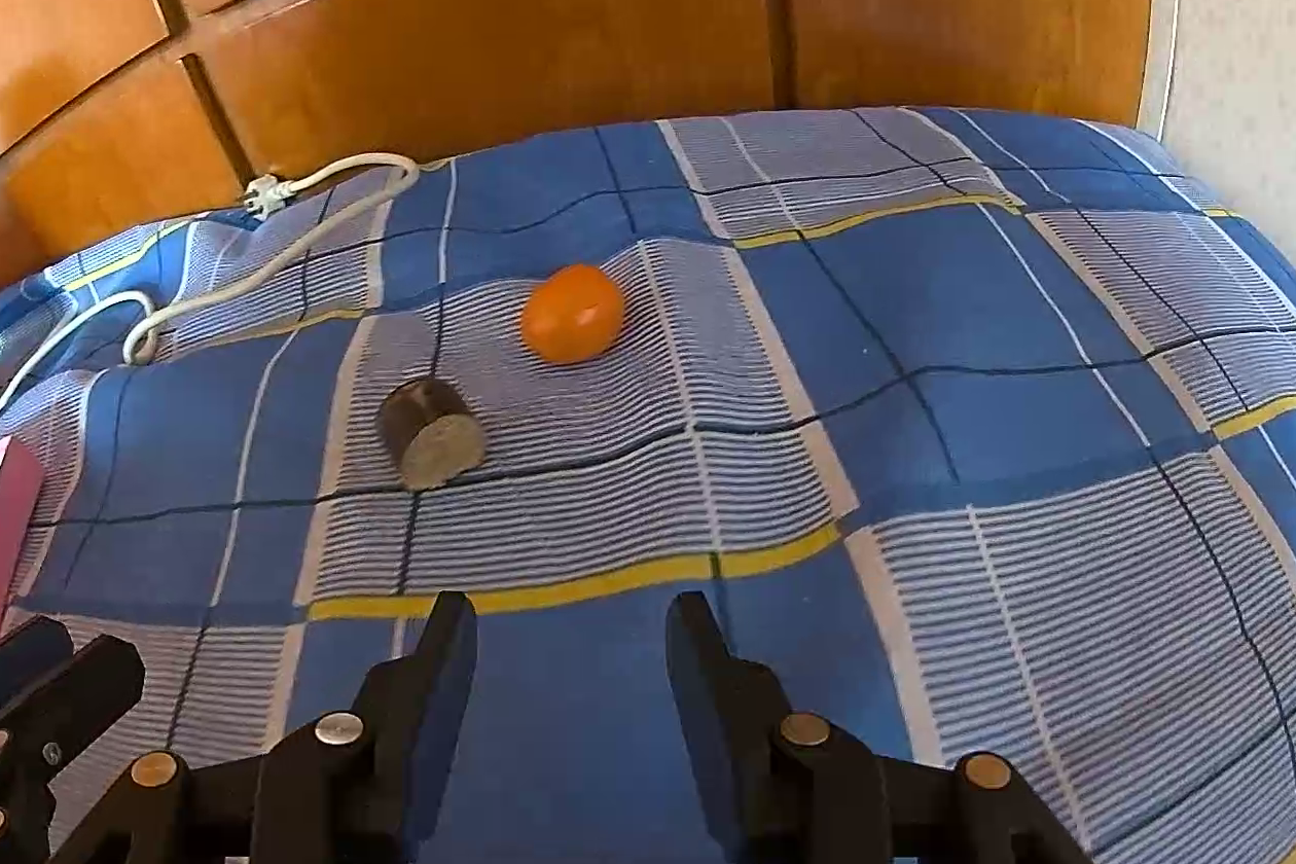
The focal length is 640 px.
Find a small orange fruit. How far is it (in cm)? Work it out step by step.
Location: (574, 313)
Edge pixels: (529, 347), (616, 286)
Span in the image = sqrt((616 - 529)**2 + (347 - 286)**2) = 106 px
Physical span ~ 3.9 cm
Depth = focal length * physical span / span in the image = 640 * 3.9 / 106 = 23.5 cm
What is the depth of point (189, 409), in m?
0.260
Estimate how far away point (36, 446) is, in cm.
27.7
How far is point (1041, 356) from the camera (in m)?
0.190
